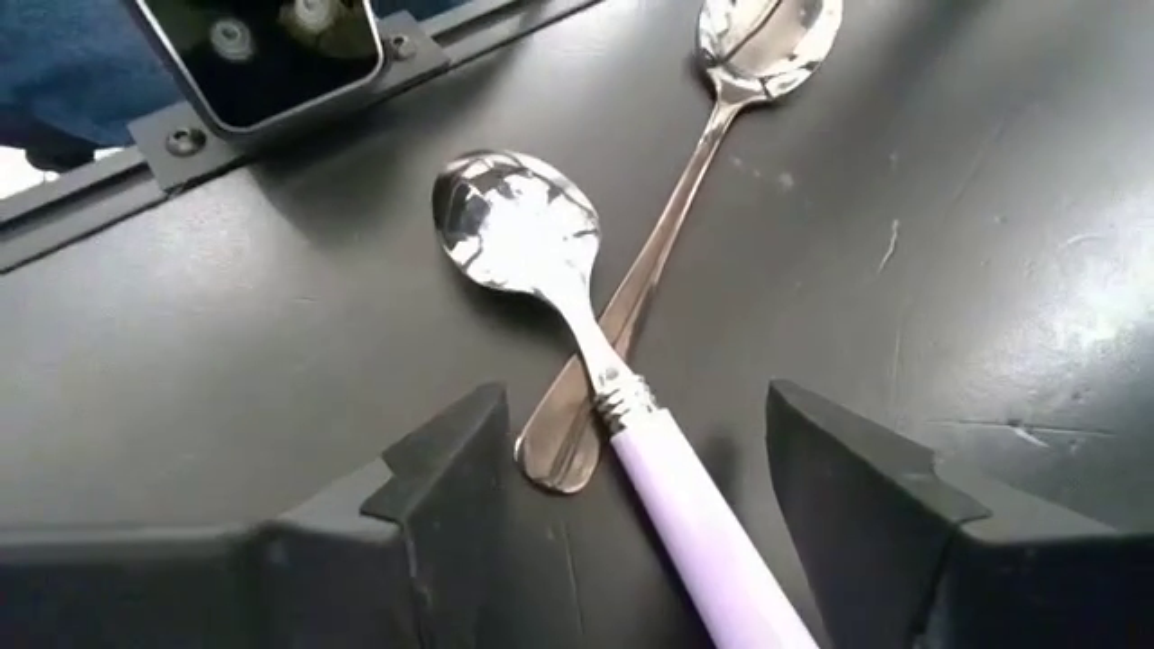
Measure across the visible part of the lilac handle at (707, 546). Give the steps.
Physical span ~ 1.4 cm
Edge pixels: (676, 566), (740, 525)
Apparent span = sqrt((740 - 676)**2 + (566 - 525)**2) = 76 px
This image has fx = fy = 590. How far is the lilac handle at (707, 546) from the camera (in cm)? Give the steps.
Distance from the camera = focal length * physical span / apparent span = 590 * 1.4 / 76 = 10.9 cm
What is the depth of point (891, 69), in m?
0.182
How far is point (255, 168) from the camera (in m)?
0.150
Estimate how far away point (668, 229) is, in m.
0.150
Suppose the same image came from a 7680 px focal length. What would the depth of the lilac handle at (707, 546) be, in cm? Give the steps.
Distance from the camera = focal length * physical span / apparent span = 7680 * 1.4 / 76 = 141.5 cm
